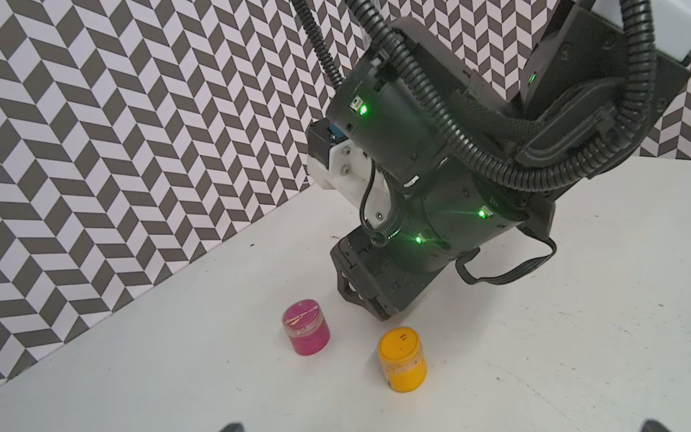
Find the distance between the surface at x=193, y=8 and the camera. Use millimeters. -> I'd say 540 millimeters.
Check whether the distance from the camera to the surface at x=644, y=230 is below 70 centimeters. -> yes
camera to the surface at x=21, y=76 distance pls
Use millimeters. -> 448 millimeters or so.
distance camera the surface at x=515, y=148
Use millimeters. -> About 176 millimeters.
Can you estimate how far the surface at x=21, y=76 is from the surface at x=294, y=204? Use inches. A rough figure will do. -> Around 13 inches.
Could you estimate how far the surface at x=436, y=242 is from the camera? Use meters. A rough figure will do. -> About 0.25 meters from the camera.
